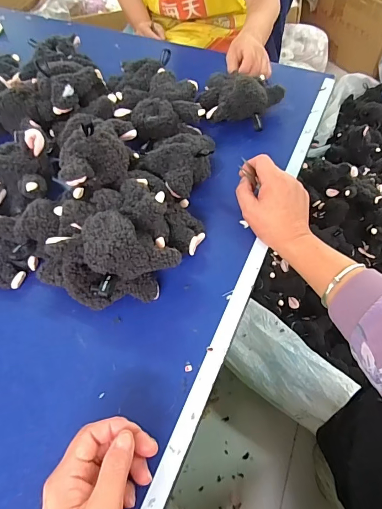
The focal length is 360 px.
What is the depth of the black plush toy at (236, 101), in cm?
57.7
